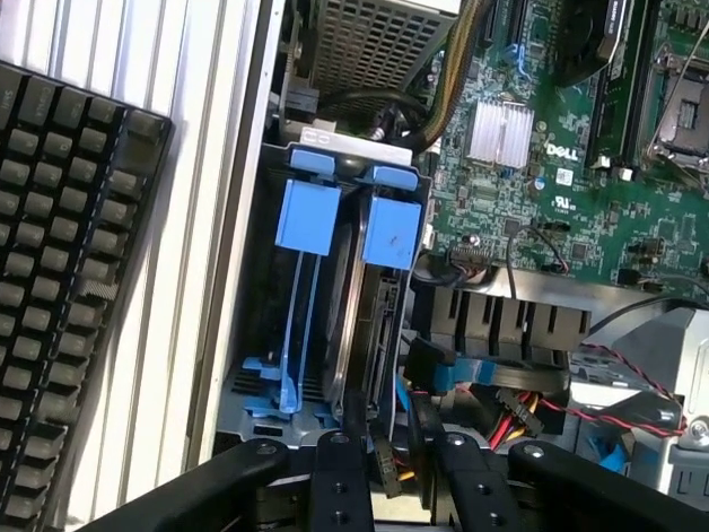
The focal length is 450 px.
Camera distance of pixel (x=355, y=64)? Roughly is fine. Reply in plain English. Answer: The estimated depth of pixel (x=355, y=64) from the camera is 222 mm.
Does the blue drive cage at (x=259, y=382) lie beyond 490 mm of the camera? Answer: no
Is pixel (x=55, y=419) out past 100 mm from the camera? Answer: yes
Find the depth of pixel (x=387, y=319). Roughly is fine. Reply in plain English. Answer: From the viewpoint of this photo, pixel (x=387, y=319) is 185 mm away.
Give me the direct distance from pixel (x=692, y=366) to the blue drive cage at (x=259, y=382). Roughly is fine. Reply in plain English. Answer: The blue drive cage at (x=259, y=382) lies at a distance from pixel (x=692, y=366) of about 257 mm.
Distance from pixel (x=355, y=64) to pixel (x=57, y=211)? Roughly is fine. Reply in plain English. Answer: Straight-line distance, pixel (x=57, y=211) to pixel (x=355, y=64): 204 mm.
